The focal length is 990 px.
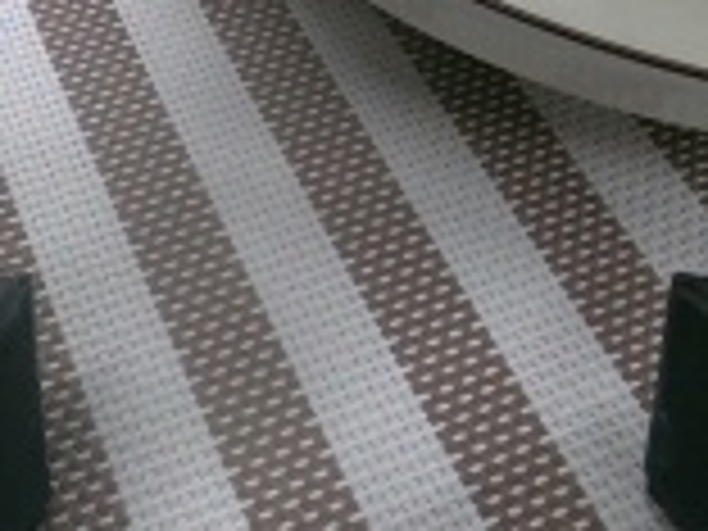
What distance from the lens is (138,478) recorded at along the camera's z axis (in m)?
0.10

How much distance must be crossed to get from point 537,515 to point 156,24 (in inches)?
3.29

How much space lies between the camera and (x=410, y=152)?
0.13m

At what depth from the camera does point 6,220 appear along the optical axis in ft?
0.39

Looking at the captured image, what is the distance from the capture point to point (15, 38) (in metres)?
0.14

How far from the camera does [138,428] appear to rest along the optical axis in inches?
4.21

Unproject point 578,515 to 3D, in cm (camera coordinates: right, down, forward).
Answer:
(2.3, 2.7, 10.7)

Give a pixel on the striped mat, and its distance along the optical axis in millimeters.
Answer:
(247, 419), 109 millimeters

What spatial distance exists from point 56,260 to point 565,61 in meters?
0.06

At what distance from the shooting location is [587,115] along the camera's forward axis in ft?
0.45

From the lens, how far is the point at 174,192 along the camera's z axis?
124 millimetres

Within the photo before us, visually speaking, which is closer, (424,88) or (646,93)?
(646,93)

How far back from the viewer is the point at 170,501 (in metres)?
0.10

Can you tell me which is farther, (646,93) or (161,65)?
(161,65)

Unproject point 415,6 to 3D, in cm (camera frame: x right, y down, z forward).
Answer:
(0.6, -2.8, 10.8)

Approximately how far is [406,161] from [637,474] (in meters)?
0.05

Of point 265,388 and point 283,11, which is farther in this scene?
point 283,11

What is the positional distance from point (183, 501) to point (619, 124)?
7.6 cm
